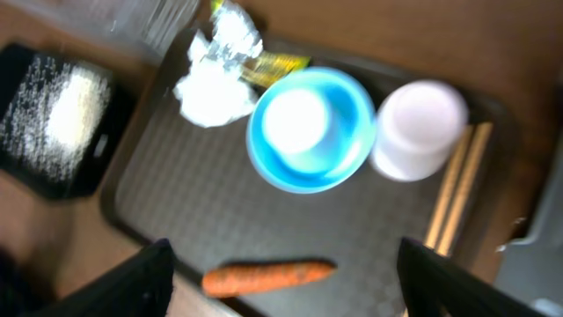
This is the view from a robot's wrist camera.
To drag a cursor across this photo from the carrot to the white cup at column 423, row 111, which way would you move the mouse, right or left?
Right
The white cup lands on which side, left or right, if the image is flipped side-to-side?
Left
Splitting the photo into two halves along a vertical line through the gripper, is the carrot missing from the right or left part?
Right
